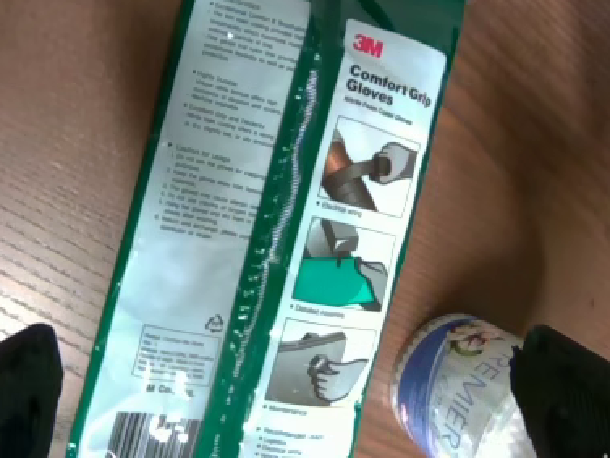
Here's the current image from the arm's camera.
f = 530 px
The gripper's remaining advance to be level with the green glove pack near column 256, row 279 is 11.9 cm.
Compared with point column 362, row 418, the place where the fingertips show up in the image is higher.
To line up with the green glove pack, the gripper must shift left.
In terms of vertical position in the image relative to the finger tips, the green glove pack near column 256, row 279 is further up.
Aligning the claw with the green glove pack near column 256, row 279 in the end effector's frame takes 1.4 cm to the left and 7.7 cm down.
